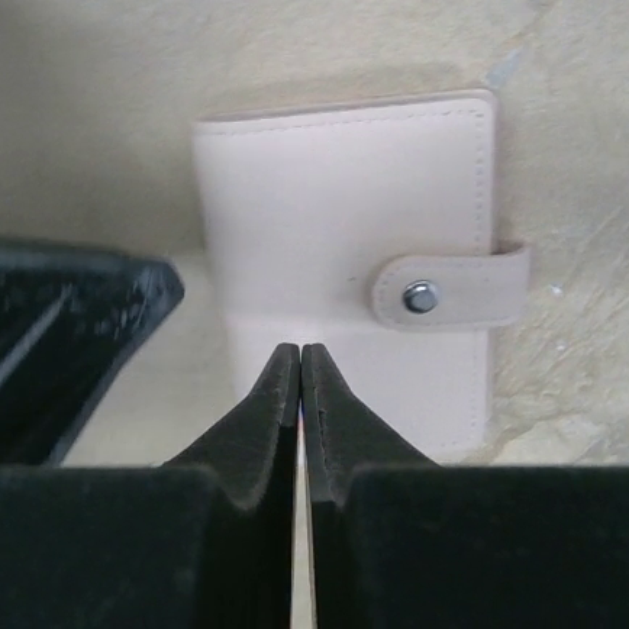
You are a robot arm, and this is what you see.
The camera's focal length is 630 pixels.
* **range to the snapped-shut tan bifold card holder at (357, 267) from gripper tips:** 4 centimeters.
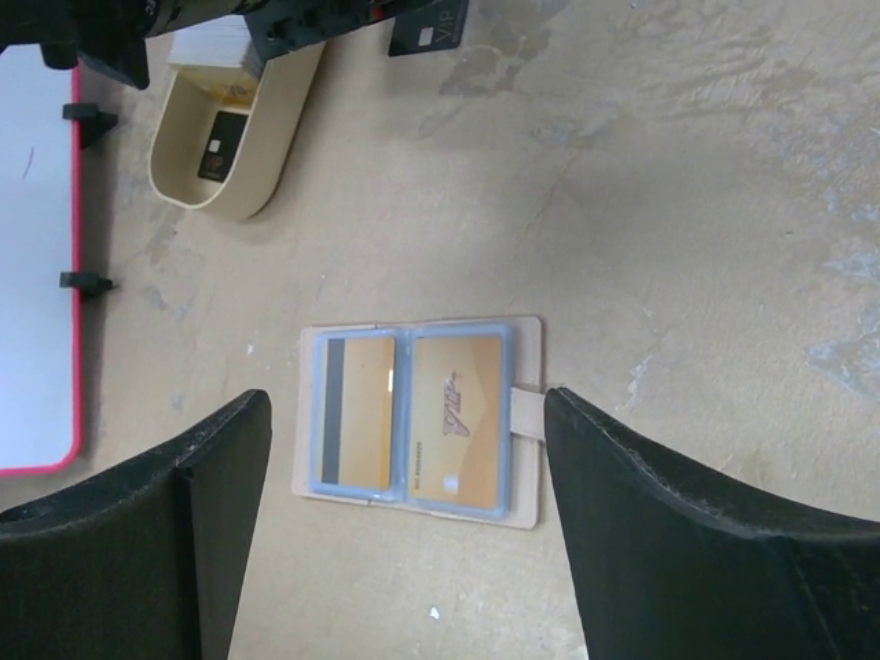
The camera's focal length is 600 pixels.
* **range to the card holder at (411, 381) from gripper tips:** 19 centimeters.
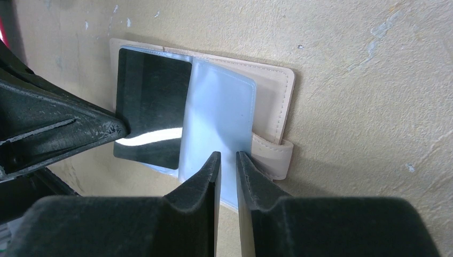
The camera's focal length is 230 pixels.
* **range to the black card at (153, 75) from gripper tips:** 9 centimeters.
